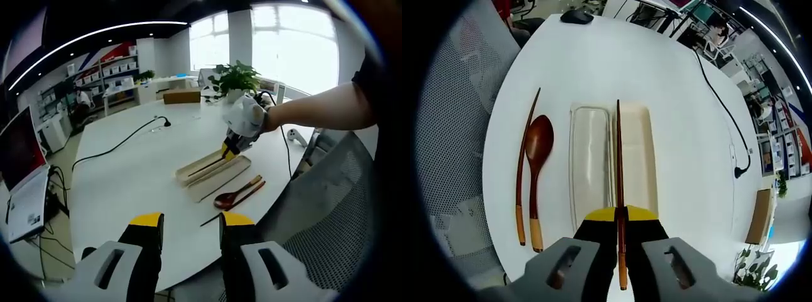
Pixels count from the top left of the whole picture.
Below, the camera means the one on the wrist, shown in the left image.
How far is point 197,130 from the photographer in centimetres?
64.9

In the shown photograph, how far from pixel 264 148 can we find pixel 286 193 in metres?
0.234

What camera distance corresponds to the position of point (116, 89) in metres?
2.575

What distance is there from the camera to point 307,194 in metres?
0.296

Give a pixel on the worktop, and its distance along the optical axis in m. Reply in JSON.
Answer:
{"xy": [125, 176], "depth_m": 0.400}

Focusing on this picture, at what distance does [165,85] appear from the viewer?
4.082 meters

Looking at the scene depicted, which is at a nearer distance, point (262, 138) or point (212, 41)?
point (262, 138)

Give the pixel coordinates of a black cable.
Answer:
(116,145)

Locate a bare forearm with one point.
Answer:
[314,113]

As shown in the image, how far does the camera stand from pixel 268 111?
25.9cm

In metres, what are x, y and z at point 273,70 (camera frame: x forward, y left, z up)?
(1.894, -1.500, 1.611)

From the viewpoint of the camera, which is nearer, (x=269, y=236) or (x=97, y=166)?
(x=269, y=236)

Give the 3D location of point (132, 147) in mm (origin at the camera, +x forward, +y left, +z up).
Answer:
(538, 283, 24)

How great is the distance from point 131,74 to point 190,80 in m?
3.003

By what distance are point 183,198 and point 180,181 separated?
5.2 centimetres

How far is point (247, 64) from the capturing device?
2262mm

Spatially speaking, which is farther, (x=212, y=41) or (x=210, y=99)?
(x=212, y=41)

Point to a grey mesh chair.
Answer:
[320, 214]

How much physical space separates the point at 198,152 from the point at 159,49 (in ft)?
19.240

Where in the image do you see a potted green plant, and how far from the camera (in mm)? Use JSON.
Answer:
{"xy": [236, 78], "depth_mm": 884}

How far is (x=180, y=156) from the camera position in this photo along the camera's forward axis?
479 mm

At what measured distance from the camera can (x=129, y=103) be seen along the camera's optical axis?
12.998 ft
